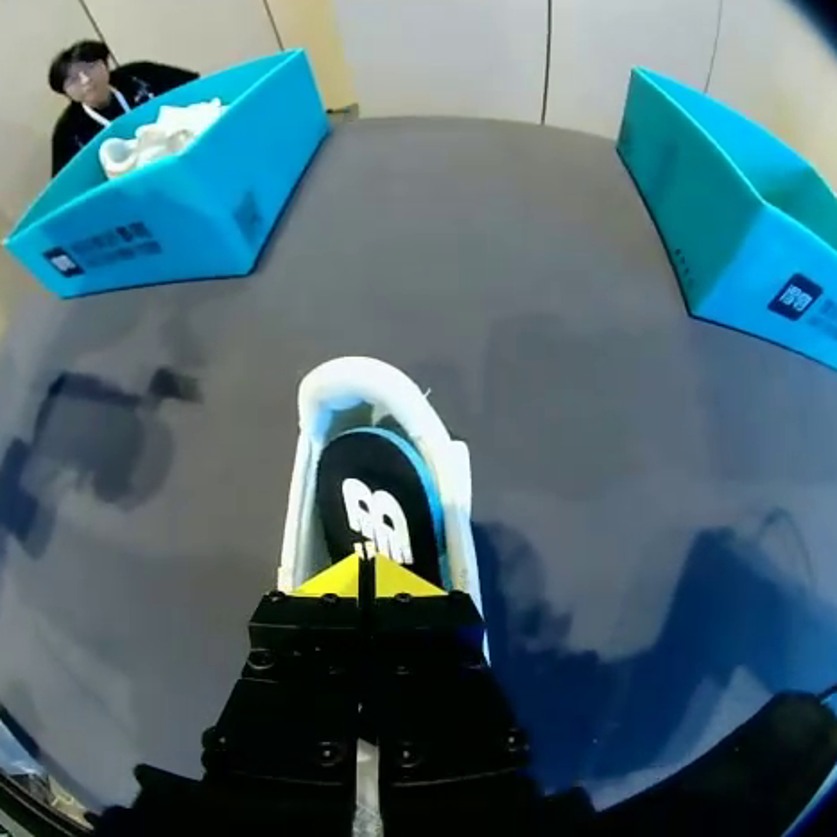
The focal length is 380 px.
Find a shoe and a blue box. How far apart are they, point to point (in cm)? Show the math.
Shoe: at (382, 477), depth ~ 13.9 cm
Blue box: at (194, 214), depth ~ 25.4 cm
Difference across the image ~ 24.1 cm
Depth difference = 25.4 - 13.9 = 11.5 cm
Straight-line distance = sqrt(difference across the image**2 + depth difference**2) = sqrt(24.1**2 + 11.5**2) = 26.7 cm
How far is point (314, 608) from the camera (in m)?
0.080
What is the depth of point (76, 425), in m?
0.305
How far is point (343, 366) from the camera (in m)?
0.130
